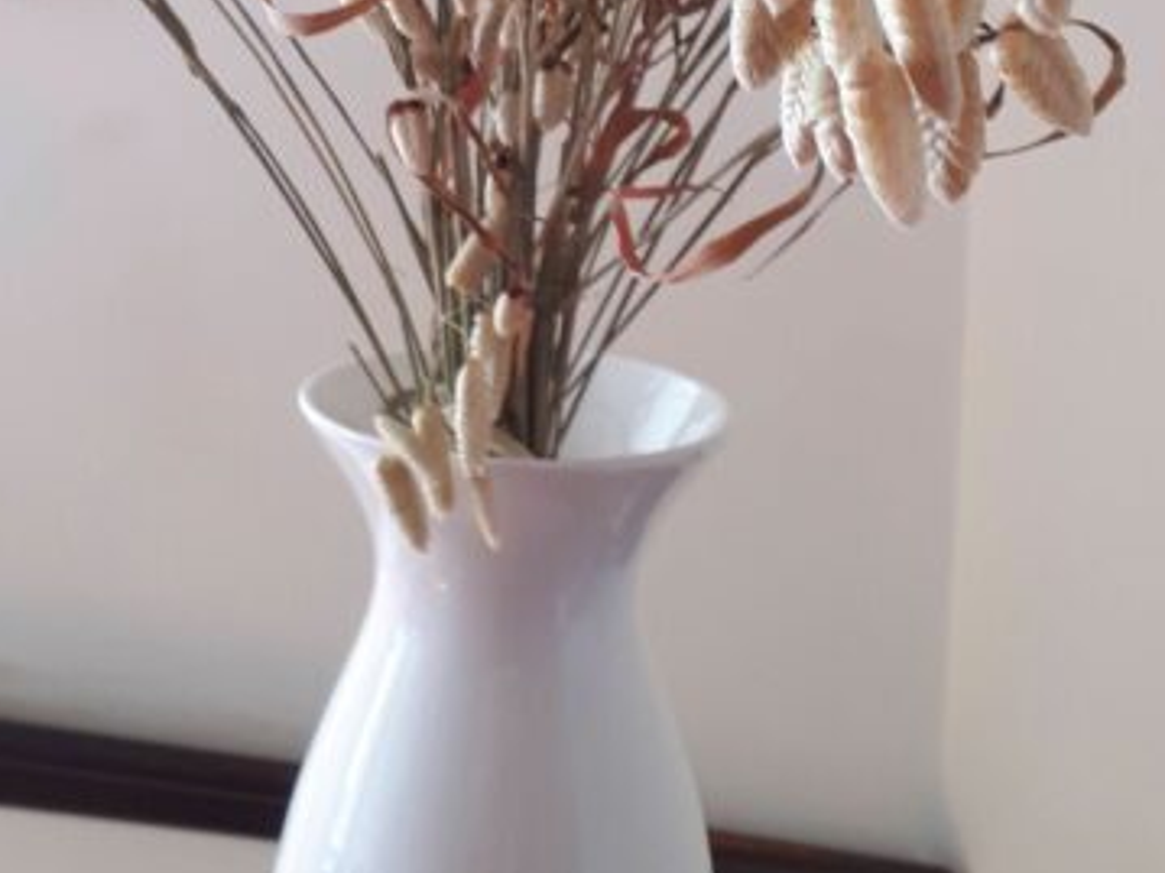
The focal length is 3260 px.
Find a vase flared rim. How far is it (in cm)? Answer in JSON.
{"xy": [598, 426], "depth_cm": 97.7}
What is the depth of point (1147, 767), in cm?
162.6
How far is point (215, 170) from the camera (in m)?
1.42
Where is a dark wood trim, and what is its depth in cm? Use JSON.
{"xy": [163, 780], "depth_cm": 140.7}
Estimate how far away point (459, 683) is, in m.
0.90
